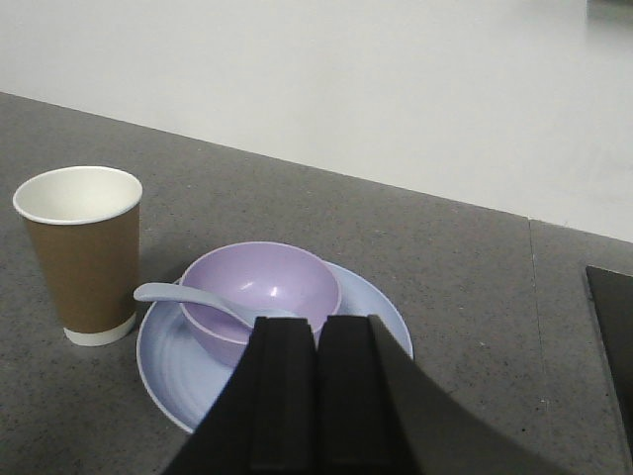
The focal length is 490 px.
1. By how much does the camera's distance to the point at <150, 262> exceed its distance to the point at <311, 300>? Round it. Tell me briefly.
0.07 metres behind.
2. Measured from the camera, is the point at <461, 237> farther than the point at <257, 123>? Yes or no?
No.
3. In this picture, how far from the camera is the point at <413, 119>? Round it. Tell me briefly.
It's about 0.68 metres away.
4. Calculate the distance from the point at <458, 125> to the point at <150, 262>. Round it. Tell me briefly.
Straight line: 0.43 metres.
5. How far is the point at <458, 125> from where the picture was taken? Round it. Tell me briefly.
0.67 metres from the camera.
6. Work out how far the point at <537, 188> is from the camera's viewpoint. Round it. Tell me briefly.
0.67 metres from the camera.
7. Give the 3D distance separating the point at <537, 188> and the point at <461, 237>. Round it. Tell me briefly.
The distance is about 0.14 metres.
